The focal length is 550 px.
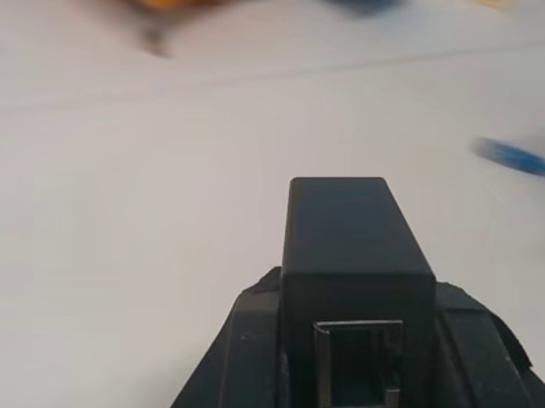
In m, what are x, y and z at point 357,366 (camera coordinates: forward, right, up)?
(0.070, 0.011, -0.021)

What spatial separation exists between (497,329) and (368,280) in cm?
2.1

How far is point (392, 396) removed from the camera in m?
0.07

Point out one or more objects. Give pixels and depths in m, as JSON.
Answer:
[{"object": "small matte black plastic box", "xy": [354, 282], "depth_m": 0.069}]

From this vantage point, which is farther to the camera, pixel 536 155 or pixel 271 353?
pixel 536 155

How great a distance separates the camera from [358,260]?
7.3 cm

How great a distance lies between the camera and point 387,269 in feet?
0.23

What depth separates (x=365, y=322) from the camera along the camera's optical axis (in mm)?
69

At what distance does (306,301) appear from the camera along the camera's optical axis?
70 millimetres

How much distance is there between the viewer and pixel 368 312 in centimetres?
6.9

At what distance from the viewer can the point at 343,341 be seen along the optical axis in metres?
0.07

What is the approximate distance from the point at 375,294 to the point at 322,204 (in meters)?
0.03

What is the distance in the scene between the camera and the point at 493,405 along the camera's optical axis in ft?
0.19

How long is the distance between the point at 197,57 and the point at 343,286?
27.2 centimetres

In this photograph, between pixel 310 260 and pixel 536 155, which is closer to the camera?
pixel 310 260

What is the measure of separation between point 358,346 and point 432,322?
0.034 ft

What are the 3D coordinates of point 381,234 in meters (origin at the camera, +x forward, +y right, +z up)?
(0.082, 0.017, -0.005)

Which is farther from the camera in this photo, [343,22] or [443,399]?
[343,22]
